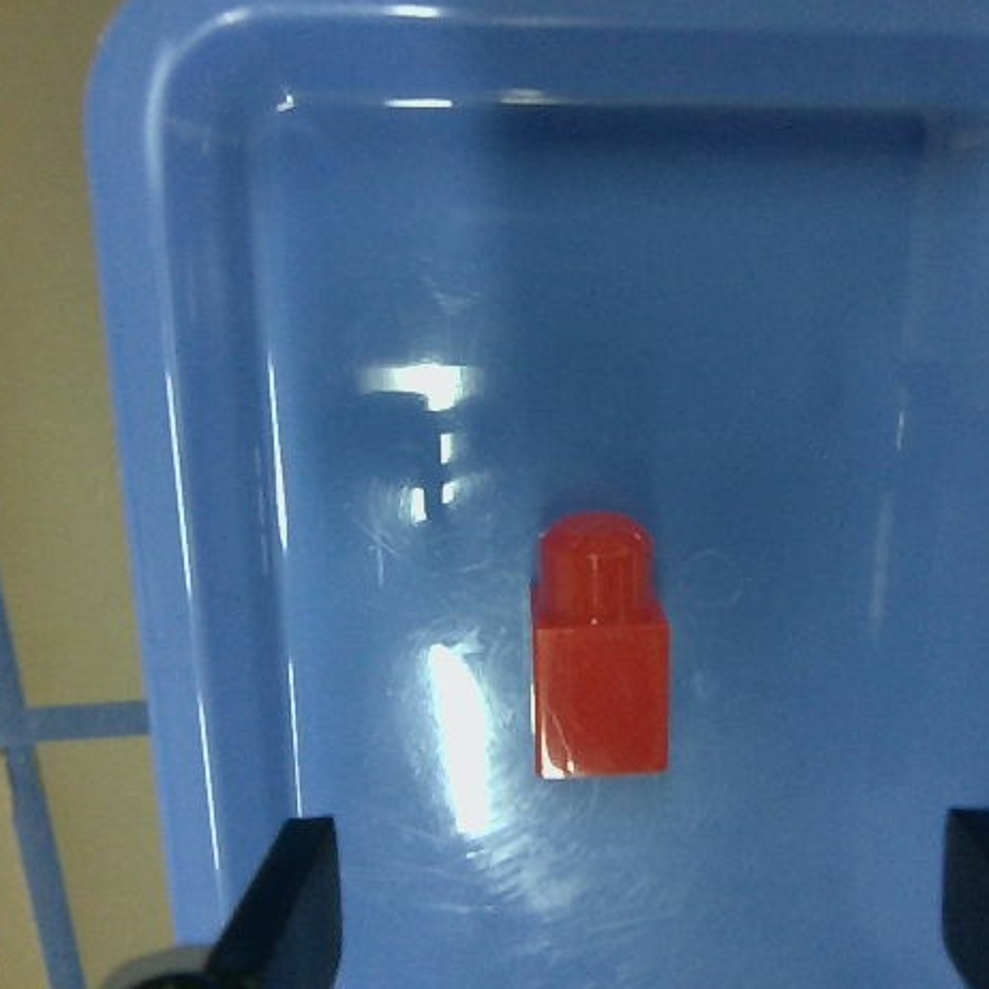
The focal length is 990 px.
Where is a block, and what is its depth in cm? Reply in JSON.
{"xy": [600, 651], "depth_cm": 22.6}
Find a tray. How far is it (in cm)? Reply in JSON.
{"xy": [212, 390], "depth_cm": 22.7}
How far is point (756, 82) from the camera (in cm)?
22.1
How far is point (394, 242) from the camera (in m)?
0.233
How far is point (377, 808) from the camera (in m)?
0.272
